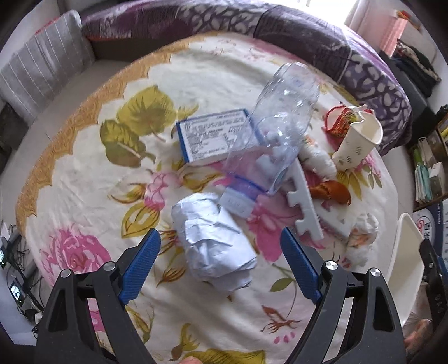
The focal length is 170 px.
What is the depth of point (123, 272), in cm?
6.8
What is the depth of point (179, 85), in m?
0.239
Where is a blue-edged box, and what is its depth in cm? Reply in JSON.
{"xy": [216, 137], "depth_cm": 18.6}
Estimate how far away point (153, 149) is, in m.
0.195
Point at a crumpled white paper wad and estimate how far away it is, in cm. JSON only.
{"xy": [213, 244], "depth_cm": 11.8}
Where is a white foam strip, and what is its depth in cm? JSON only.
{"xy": [304, 207], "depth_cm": 16.1}
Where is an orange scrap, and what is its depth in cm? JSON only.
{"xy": [333, 192], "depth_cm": 16.5}
